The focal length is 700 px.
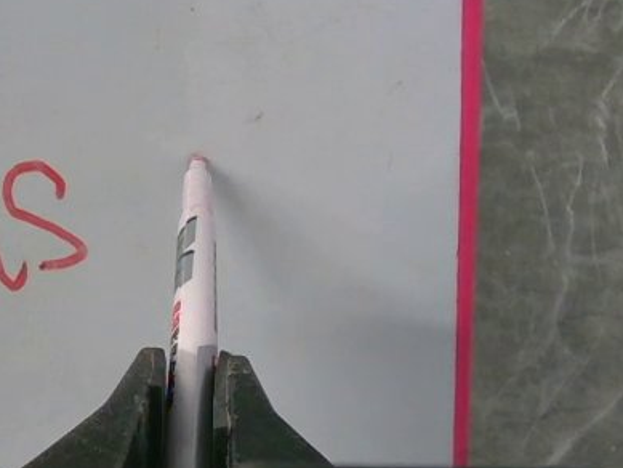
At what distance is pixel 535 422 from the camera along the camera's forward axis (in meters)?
0.376

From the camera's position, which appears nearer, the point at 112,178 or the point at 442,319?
the point at 112,178

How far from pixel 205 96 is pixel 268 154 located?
25 mm

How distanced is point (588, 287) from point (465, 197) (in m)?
0.222

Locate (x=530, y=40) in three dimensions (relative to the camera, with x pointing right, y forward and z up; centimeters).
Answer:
(14.2, 48.6, 12.6)

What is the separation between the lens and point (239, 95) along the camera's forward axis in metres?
0.194

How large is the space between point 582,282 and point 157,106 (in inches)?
11.95

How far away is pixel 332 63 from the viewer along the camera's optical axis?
0.642 feet

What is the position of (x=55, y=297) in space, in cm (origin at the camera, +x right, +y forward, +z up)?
(-8.0, 20.8, -1.9)

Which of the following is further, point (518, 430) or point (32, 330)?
point (518, 430)

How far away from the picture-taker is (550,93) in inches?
18.44

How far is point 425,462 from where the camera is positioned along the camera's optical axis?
0.280m

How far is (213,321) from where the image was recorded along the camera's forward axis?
0.496 feet

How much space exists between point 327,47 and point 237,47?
2.4 cm

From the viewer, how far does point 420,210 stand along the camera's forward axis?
22.3cm

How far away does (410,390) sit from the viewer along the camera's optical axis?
25.9 centimetres

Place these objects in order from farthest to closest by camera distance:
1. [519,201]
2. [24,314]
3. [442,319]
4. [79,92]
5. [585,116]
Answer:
[585,116], [519,201], [442,319], [24,314], [79,92]

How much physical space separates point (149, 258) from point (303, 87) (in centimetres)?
6.8

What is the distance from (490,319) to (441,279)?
0.564 feet

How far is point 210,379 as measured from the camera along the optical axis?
132 millimetres

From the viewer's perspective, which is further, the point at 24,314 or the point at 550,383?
the point at 550,383

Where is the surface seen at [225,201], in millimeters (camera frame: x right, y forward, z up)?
(-26, 206, 10)

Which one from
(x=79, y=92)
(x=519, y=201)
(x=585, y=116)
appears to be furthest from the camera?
(x=585, y=116)
